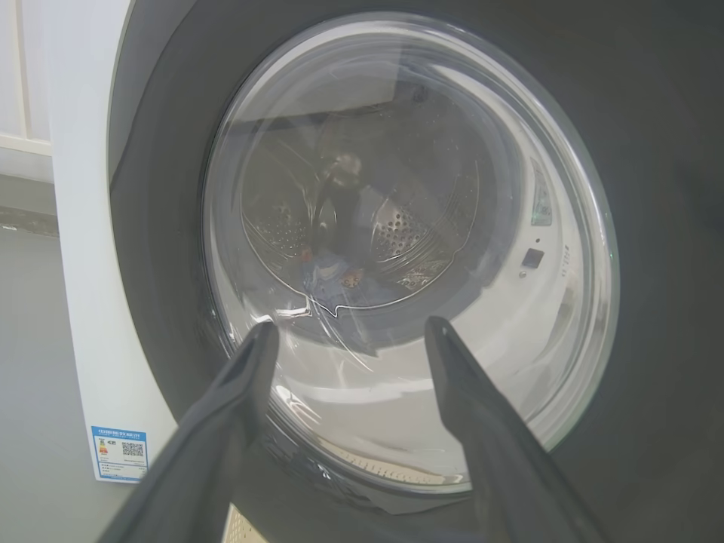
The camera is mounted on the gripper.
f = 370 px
Could you tell me how far apart pixel (233,81) and pixel (214,32) really are, in meters? -> around 0.034 metres
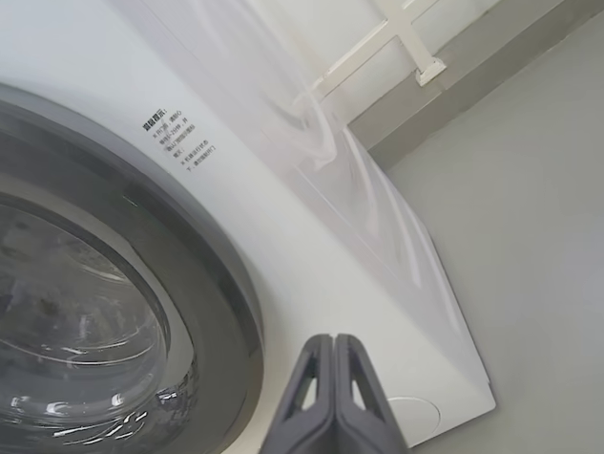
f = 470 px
Could you tell me how far apart pixel (37,38) and pixel (592,237) really are, in meters? -> around 0.667 metres
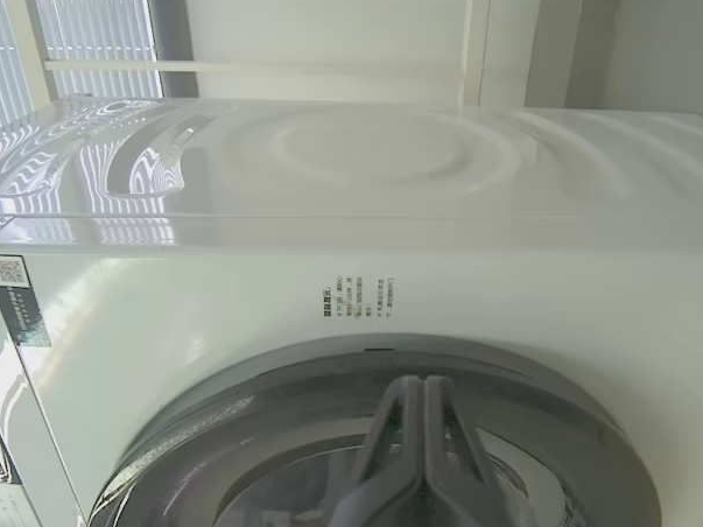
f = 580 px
Could you tell me how far apart pixel (112,427) and pixel (168,9) really are, in meters? -> around 1.032 metres
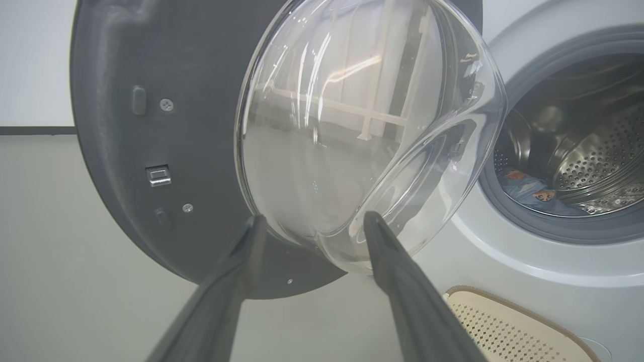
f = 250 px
Could you tell me how far apart pixel (341,160) and pixel (111,282) really are, in meters? -> around 0.690 metres
